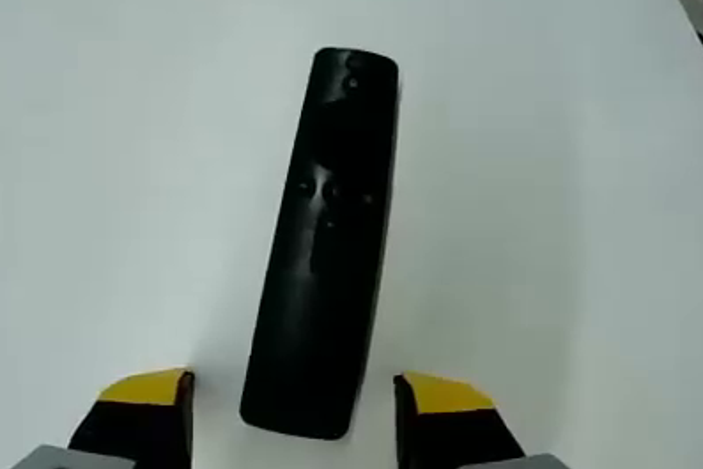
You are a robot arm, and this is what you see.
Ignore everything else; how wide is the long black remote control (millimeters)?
40 mm.
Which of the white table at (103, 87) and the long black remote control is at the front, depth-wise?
The long black remote control.
